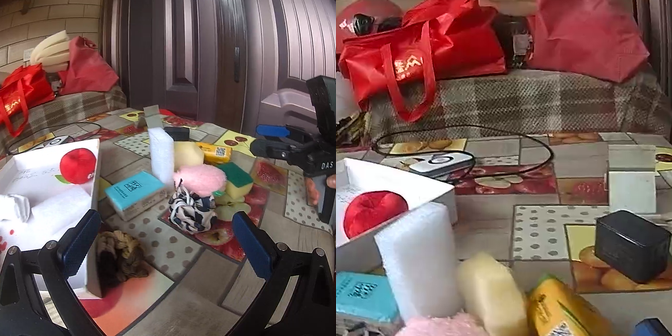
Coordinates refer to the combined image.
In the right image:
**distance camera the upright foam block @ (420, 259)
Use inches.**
8.2 inches

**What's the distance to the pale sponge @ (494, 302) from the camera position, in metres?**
0.191 metres

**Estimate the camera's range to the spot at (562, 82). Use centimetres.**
78.1 centimetres

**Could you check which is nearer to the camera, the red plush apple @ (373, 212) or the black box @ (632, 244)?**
the black box

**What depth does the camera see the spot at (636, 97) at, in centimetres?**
74.3 centimetres

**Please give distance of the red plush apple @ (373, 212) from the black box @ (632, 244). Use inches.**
9.3 inches

